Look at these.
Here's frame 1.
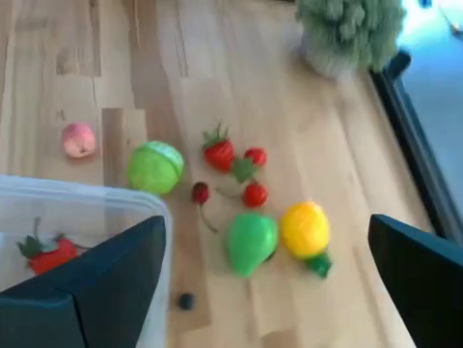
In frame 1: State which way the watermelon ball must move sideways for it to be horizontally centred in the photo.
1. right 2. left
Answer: 1. right
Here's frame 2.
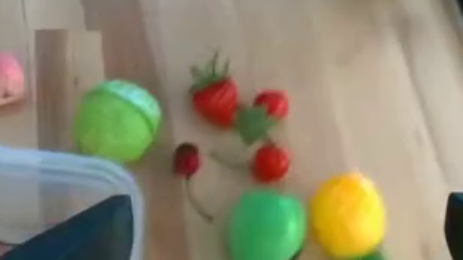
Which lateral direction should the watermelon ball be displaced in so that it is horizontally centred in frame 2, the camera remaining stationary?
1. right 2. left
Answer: 1. right
